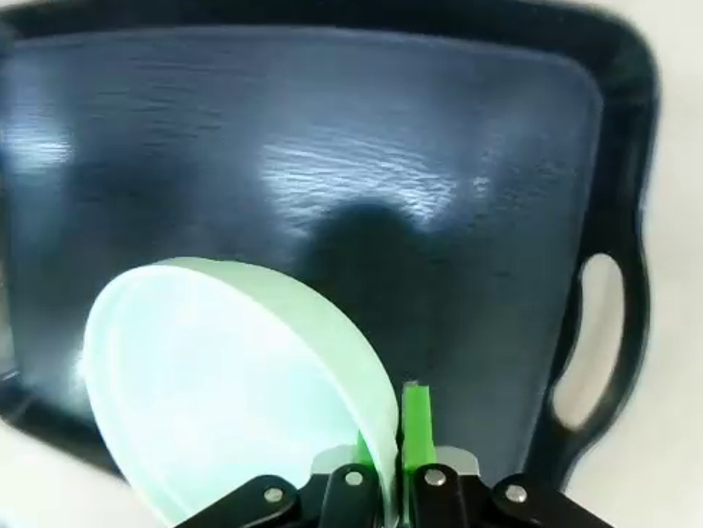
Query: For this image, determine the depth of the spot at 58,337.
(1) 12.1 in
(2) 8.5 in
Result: 1
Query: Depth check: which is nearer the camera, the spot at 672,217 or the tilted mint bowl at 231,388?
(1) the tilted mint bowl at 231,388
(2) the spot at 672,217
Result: 1
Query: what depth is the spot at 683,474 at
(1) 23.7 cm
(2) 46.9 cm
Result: 1
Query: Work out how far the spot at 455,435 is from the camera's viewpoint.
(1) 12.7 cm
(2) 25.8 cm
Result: 2
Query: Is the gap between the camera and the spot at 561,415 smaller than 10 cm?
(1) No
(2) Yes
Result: 1
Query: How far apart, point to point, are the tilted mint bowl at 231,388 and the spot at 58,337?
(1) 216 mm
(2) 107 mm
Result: 1
